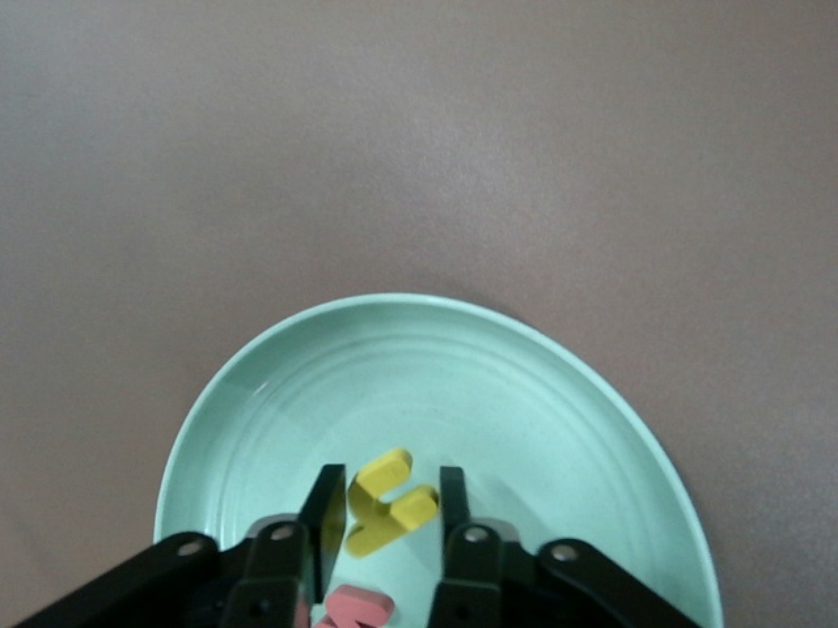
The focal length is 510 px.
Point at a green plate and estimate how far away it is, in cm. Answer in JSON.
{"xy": [356, 378], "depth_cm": 20.1}
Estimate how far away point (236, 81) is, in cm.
23.3
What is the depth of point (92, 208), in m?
0.26
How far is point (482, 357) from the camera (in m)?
0.18
